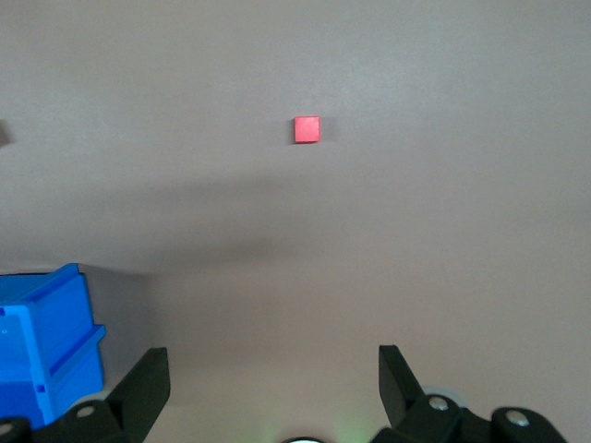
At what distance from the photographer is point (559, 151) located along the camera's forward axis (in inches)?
20.75

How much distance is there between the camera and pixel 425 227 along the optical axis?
56.4 centimetres

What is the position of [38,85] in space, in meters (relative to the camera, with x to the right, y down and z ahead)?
(-0.384, -0.204, 0.523)

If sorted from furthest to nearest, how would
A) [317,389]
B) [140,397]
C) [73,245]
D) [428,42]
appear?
[317,389], [73,245], [428,42], [140,397]

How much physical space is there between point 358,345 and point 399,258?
0.565 ft

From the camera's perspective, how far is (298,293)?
59.9cm

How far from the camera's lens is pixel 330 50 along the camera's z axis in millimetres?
501

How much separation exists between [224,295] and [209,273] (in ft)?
0.153

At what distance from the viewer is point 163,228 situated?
22.71 inches

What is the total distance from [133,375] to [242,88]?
46.5 centimetres

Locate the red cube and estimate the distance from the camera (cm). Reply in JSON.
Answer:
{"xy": [307, 129], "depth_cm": 50.8}

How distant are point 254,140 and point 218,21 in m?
0.169

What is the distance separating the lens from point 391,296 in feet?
1.955

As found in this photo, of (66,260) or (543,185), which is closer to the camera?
(543,185)

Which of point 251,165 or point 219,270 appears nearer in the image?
point 251,165

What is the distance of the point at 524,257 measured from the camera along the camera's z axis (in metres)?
0.572

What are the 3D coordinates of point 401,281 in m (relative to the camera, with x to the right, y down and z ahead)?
(0.170, 0.097, 0.589)

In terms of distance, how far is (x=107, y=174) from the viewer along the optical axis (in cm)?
55.6

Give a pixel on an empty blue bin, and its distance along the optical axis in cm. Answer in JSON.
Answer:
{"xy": [55, 315], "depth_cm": 52.0}
